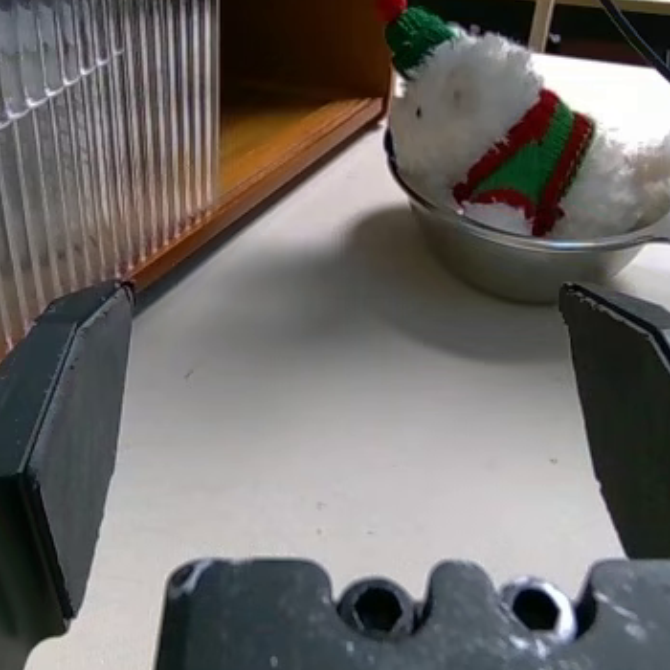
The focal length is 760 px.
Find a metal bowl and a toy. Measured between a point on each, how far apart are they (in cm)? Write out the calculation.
Metal bowl: pixel (519, 267), depth ≈ 29.6 cm
Toy: pixel (489, 142), depth ≈ 30.8 cm
Gap across the image ≈ 5.2 cm
Depth gap = 30.8 - 29.6 = 1.2 cm
Distance = √(gap across the image² + depth gap²) = √(5.2² + 1.2²) = 5.3 cm
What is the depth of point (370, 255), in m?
0.342
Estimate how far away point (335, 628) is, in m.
0.057
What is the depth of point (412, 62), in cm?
32.8
